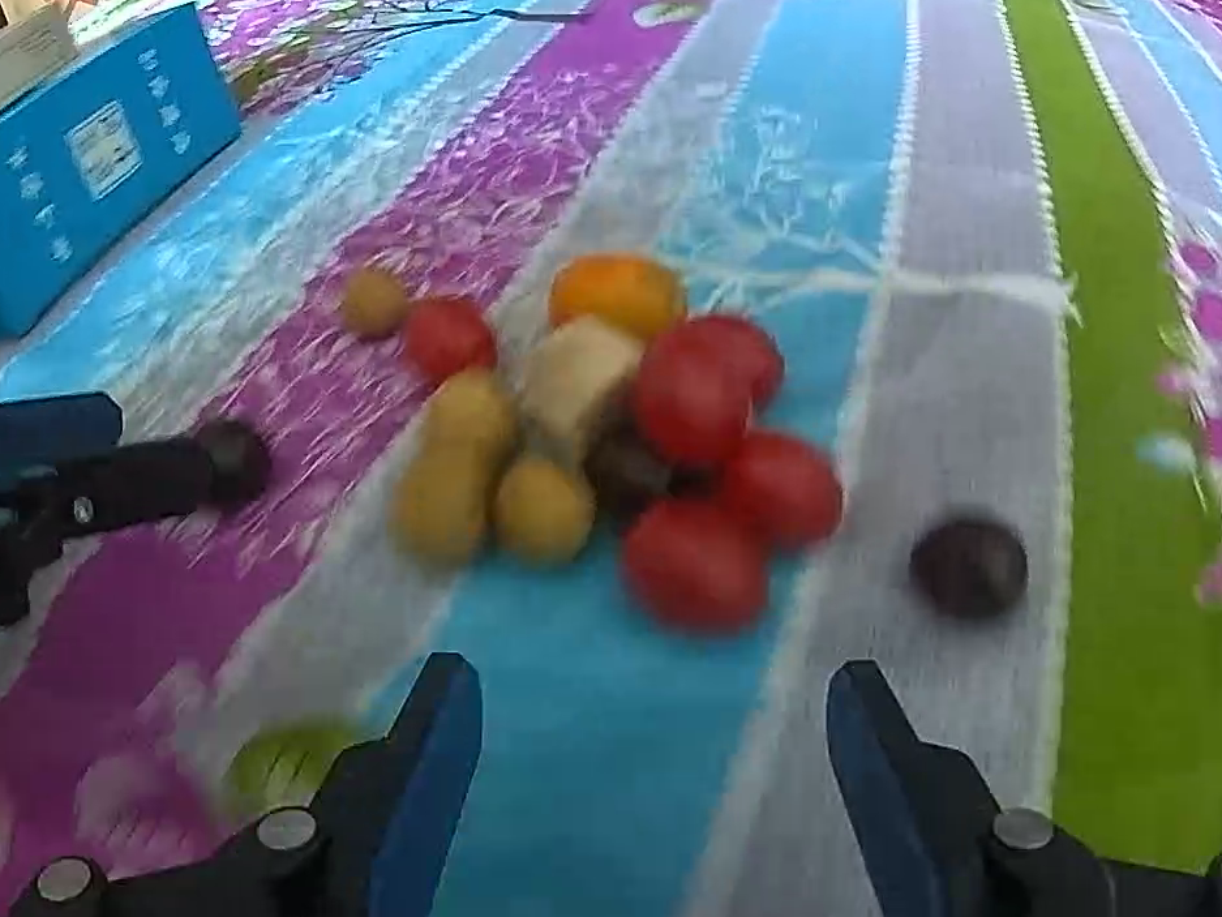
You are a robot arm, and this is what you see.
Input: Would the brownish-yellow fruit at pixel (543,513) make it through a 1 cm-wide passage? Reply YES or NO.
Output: NO
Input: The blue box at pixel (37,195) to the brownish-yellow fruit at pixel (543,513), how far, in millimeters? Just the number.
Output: 276
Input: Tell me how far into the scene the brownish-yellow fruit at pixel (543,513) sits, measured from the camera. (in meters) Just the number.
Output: 0.170
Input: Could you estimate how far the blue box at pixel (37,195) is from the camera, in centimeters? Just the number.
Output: 24.7
